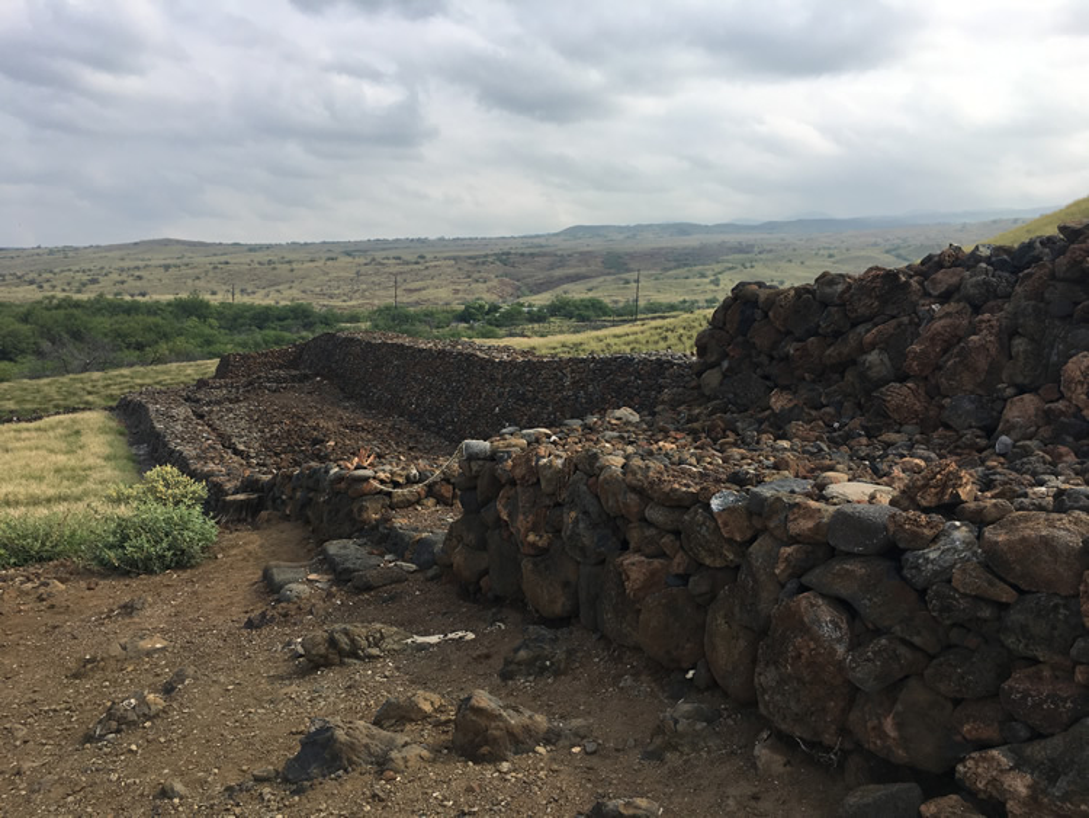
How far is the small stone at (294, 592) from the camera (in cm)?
828.1
